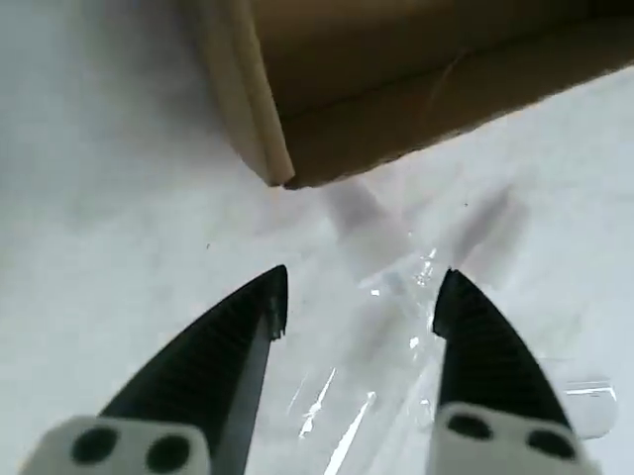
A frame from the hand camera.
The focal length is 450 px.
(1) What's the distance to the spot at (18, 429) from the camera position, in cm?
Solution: Approx. 15.1 cm
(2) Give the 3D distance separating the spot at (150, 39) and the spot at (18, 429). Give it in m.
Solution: Approx. 0.136 m
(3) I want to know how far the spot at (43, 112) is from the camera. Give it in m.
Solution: Approx. 0.128 m
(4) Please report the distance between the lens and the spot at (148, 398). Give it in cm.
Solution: Approx. 8.6 cm
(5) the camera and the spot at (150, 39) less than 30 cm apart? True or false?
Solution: True
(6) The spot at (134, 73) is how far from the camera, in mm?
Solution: Approx. 134 mm
